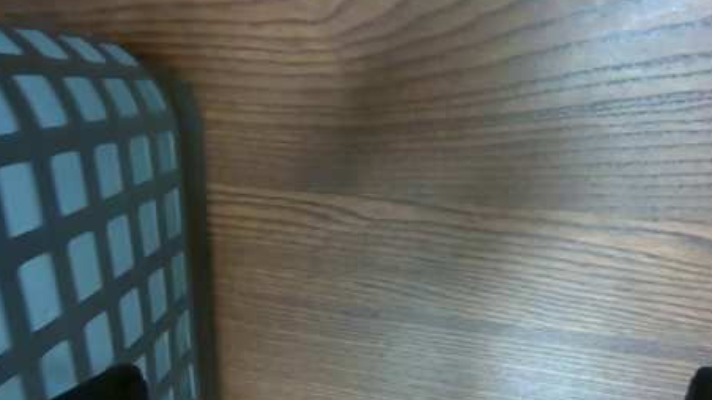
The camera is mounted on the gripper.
Prompt: Could you check which is nearer to the camera, the spot at column 153, row 87 or the spot at column 241, row 268?
1: the spot at column 153, row 87
2: the spot at column 241, row 268
Response: 1

Prompt: Let me check the distance from the spot at column 481, row 392 to the spot at column 706, row 211.
1: 32.6cm
2: 17.0cm
3: 4.6cm
4: 8.9cm
Response: 2

Prompt: Which is further into the scene, the spot at column 493, row 77 or the spot at column 249, row 106?
1: the spot at column 249, row 106
2: the spot at column 493, row 77
Response: 1

Prompt: How far away does the spot at column 553, row 194 sit from the point where this was shot?
1: 27.0cm
2: 45.4cm
Response: 1

Prompt: Camera-to-spot at column 706, row 211 range?
1: 24.9cm
2: 12.3cm
3: 102.3cm
4: 50.5cm
Response: 1

Prompt: Estimate the camera's range to the spot at column 481, row 392.
1: 31.6cm
2: 15.2cm
Response: 1

Prompt: Find the real distance, not the image one, between the spot at column 553, row 194 and the spot at column 493, row 77.
1: 7.1cm
2: 10.2cm
Response: 1

